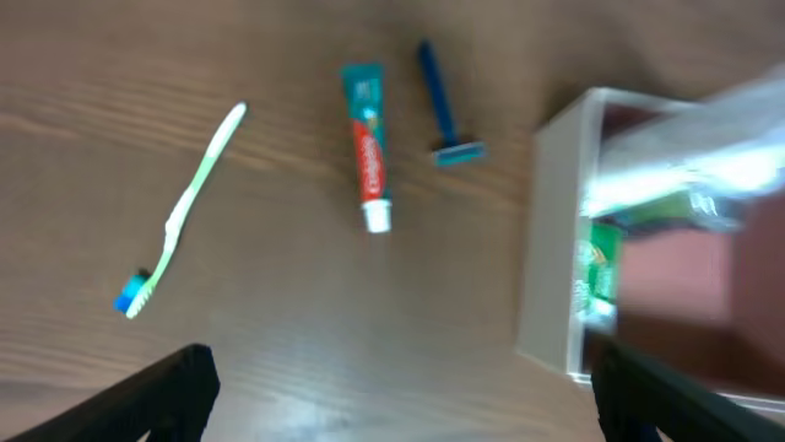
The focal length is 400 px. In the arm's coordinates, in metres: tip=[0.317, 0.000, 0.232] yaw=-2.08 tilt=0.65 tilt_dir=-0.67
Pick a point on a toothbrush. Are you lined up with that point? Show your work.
Toothbrush: pixel (140, 287)
Going straight down, the gripper lands at: (359, 316)
Gap right in the picture ≈ -0.168 m
Gap up in the picture ≈ 0.021 m
Picture right, in the arm's axes = (cos(yaw), sin(yaw)) = (cos(-2.08), sin(-2.08)) = (-0.487, -0.873)
Picture up, in the arm's axes = (-sin(yaw), cos(yaw)) = (0.873, -0.487)
Move = gap right · picture right + gap up · picture up = -0.168 · (-0.487, -0.873) + 0.021 · (0.873, -0.487) = (0.100, 0.136) m
New position = tip + move = (0.317, 0.000) + (0.100, 0.136) = (0.417, 0.136) m
Length of the move = √(0.100² + 0.136²) = 0.169 m
Lined up (within 0.02 m)? 0.169 ≥ 0.02, so no
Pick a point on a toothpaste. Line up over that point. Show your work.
Toothpaste: pixel (361, 75)
Going straight down, the gripper lands at: (359, 316)
Gap right in the picture ≈ -0.005 m
Gap up in the picture ≈ 0.201 m
Picture right, in the arm's axes = (cos(yaw), sin(yaw)) = (cos(-2.08), sin(-2.08)) = (-0.487, -0.873)
Picture up, in the arm's axes = (-sin(yaw), cos(yaw)) = (0.873, -0.487)
Move = gap right · picture right + gap up · picture up = -0.005 · (-0.487, -0.873) + 0.201 · (0.873, -0.487) = (0.178, -0.094) m
New position = tip + move = (0.317, 0.000) + (0.178, -0.094) = (0.495, -0.094) m
Length of the move = √(0.178² + (-0.094)²) = 0.201 m
Lined up already (within 0.02 m)? 0.201 ≥ 0.02, so no
